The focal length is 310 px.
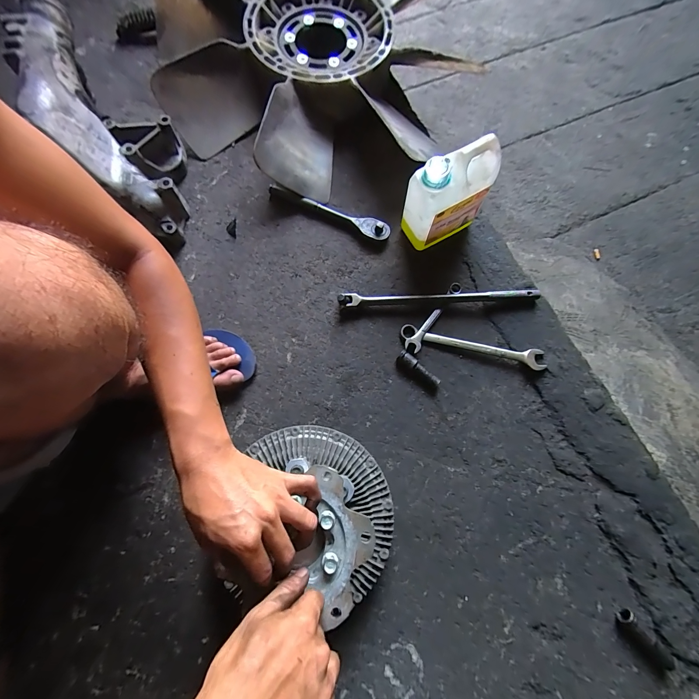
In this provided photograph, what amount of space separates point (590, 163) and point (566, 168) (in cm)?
7.4

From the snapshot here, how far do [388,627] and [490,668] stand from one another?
14.9 cm

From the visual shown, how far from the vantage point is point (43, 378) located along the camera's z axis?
12.6 cm

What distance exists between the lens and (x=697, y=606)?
45.0 centimetres

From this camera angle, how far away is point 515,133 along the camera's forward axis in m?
1.091

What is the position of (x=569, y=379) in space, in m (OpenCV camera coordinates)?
(0.372, 0.051, 0.530)

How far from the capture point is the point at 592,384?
52.7 centimetres

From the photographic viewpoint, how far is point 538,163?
103.4 centimetres

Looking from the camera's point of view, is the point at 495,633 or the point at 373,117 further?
the point at 373,117

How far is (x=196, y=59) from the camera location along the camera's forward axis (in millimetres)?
575

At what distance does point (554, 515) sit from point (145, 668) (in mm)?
610

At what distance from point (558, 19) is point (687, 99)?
25.82 inches

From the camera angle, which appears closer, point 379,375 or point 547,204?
point 379,375

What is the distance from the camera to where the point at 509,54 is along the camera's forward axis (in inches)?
49.33

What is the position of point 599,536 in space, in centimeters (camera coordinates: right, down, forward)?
(38.2, 28.6, 47.9)

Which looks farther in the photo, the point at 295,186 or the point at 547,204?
the point at 547,204

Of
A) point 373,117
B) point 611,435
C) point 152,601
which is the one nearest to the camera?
point 152,601

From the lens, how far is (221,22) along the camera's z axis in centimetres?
62.2

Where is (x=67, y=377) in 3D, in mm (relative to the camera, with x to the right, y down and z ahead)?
(-121, 12, 135)

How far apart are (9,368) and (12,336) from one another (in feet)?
0.039

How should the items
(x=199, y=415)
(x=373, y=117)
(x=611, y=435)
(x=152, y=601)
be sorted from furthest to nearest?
(x=373, y=117) > (x=611, y=435) > (x=152, y=601) > (x=199, y=415)

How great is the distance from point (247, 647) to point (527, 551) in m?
0.426

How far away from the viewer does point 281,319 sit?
54.8 centimetres
